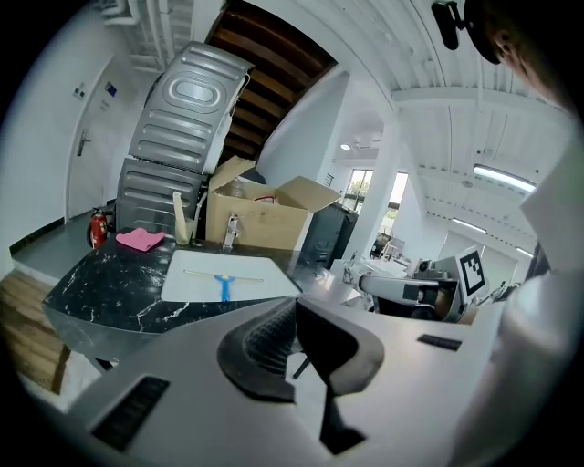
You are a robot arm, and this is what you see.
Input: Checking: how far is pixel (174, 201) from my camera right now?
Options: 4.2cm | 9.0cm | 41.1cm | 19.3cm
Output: 41.1cm
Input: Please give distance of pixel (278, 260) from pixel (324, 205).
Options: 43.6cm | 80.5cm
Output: 43.6cm
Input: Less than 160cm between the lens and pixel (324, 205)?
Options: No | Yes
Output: Yes
